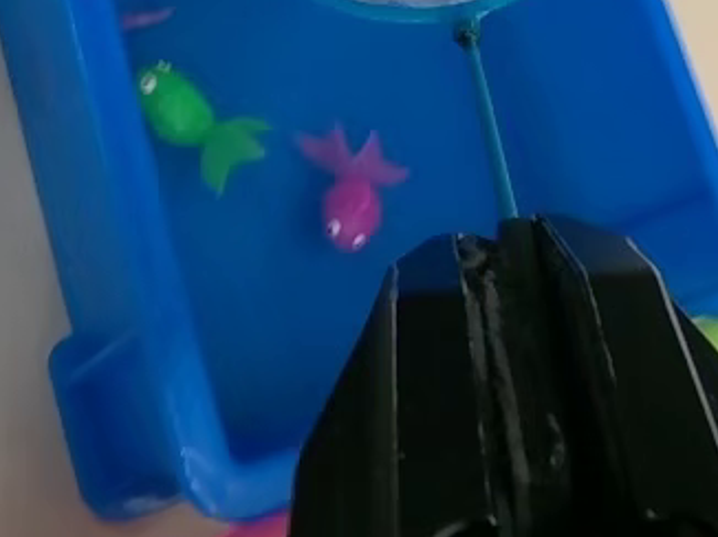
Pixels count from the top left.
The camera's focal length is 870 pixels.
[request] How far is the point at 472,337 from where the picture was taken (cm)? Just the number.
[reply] 6.8
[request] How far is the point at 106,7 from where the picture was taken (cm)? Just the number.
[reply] 17.9
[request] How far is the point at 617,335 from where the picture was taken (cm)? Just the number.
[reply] 6.5
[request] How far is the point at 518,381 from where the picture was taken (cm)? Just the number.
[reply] 6.8
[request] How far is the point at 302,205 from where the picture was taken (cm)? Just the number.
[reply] 26.3
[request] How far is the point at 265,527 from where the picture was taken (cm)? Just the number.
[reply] 16.5
